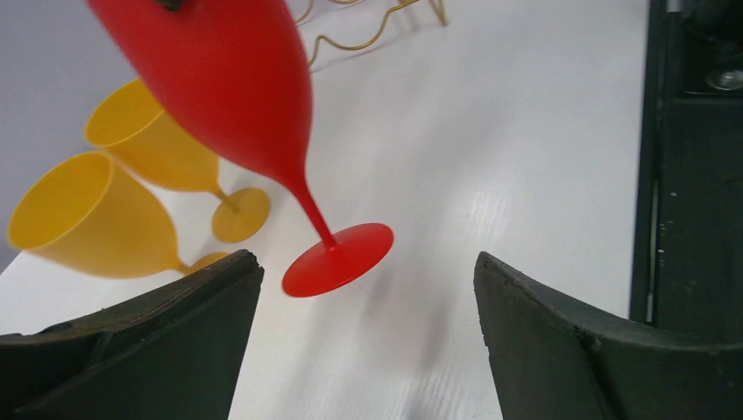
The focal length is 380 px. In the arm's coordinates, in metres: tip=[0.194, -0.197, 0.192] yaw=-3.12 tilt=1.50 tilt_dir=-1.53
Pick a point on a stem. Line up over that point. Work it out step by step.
Stem: pixel (300, 192)
Going straight down, the gripper lands at: (434, 365)
Error right in the image ~ -0.043 m
Error up in the image ~ 0.054 m
Image right, in the arm's axes = (cos(yaw), sin(yaw)) = (cos(-3.12), sin(-3.12)) = (-1.000, -0.022)
Image up, in the arm's axes = (-sin(yaw), cos(yaw)) = (0.022, -1.000)
Move = error right * image right + error up * image up = -0.043 * (-1.000, -0.022) + 0.054 * (0.022, -1.000) = (0.044, -0.053) m
Target = tip + move = (0.194, -0.197) + (0.044, -0.053) = (0.238, -0.250) m
Distance to move = sqrt(0.044**2 + (-0.053)**2) = 0.069 m
Already lined up (within 0.02 m)? 0.069 >= 0.02, so no
